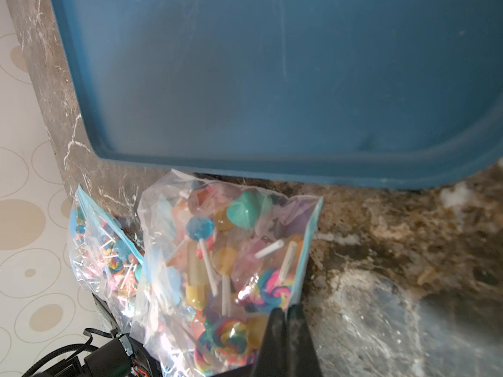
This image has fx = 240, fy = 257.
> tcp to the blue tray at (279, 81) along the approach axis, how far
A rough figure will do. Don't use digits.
Five centimetres
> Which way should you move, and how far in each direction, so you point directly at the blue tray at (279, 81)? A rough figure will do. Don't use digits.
Left by zero centimetres, then up by eight centimetres
